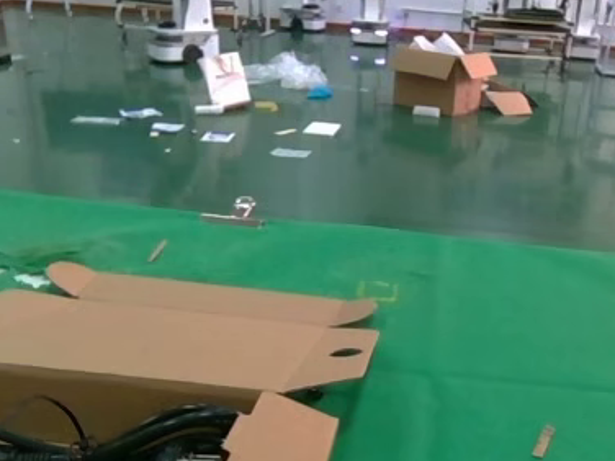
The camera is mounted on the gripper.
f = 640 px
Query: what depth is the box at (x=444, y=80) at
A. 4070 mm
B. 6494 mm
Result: A
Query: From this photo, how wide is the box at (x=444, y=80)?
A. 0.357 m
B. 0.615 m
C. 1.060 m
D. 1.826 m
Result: A
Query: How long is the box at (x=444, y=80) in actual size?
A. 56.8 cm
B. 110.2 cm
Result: A
